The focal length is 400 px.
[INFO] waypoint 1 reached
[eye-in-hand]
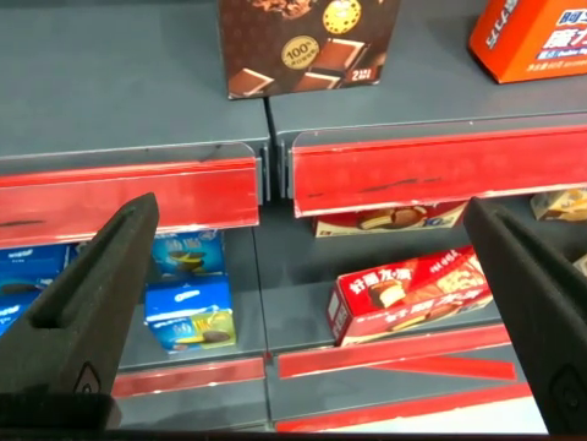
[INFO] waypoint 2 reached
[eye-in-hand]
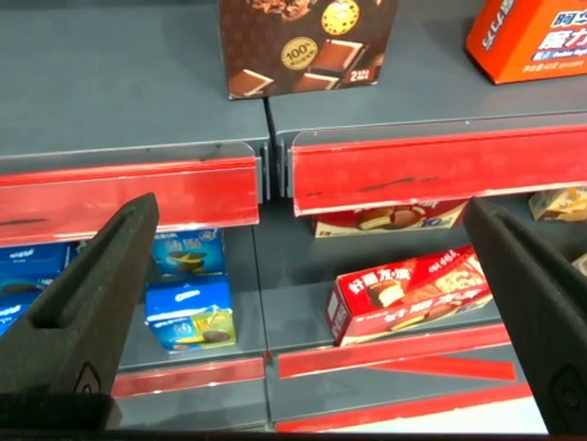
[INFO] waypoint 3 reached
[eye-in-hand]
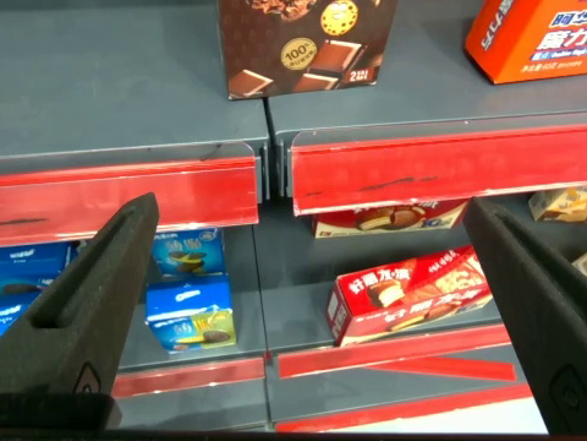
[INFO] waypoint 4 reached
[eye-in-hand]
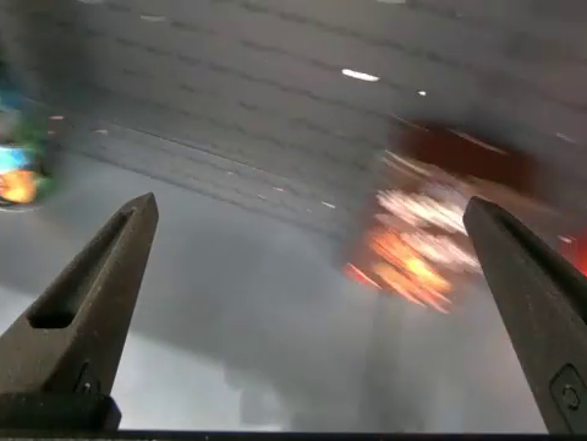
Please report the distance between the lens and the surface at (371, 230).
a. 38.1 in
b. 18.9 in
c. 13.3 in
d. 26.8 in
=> c
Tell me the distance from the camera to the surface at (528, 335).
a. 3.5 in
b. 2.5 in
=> a
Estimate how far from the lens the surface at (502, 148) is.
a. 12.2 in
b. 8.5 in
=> a
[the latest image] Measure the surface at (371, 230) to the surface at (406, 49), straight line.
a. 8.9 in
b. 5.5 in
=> b
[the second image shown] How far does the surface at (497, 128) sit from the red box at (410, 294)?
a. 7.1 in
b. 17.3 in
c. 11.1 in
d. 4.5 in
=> c
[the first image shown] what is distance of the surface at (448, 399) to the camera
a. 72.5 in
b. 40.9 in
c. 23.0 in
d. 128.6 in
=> c
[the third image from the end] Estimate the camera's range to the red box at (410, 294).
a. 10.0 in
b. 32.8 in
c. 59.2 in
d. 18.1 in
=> d
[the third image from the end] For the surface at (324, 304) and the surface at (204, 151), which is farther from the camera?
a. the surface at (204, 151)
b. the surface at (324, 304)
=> b
